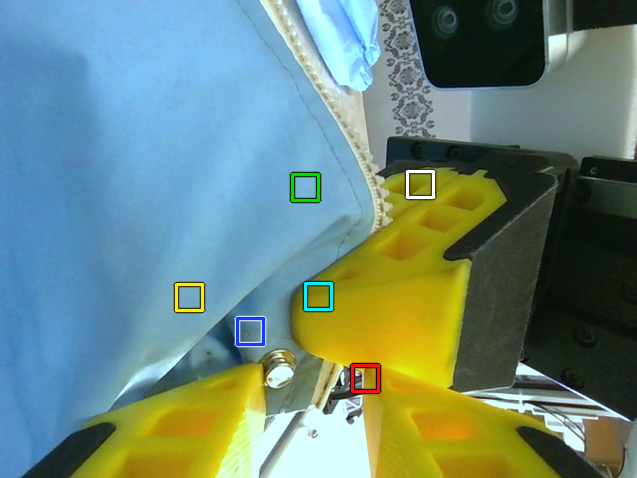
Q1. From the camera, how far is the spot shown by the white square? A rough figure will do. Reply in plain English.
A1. The range from the camera to the spot shown by the white square is 0.11 m.

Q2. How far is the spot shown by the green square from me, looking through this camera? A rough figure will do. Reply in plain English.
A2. Along the camera's viewing axis, the spot shown by the green square is 0.09 m out.

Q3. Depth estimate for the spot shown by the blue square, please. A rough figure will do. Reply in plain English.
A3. Relative to the camera, the spot shown by the blue square sits at a depth of 0.09 m.

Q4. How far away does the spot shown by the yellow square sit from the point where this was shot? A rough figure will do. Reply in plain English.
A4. The photo places the spot shown by the yellow square at a depth of 0.08 m.

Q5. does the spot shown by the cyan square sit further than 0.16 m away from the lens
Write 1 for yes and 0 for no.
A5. 0

